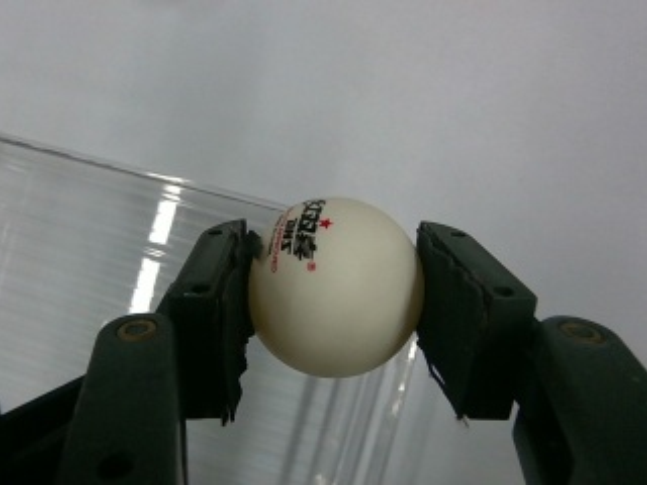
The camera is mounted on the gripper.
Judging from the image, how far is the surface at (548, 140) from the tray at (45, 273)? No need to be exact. 271 millimetres.
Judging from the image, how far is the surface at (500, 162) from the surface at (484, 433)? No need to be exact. 137 millimetres.
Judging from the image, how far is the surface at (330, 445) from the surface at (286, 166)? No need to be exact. 145 millimetres.
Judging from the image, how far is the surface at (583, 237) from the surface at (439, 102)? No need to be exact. 99 millimetres.
